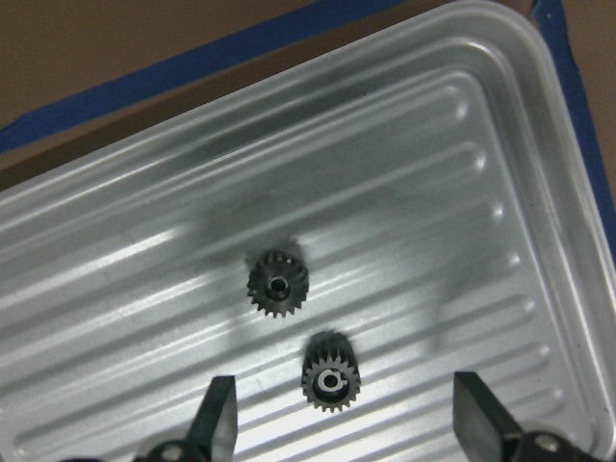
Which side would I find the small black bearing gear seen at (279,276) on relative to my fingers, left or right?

Left, I think.

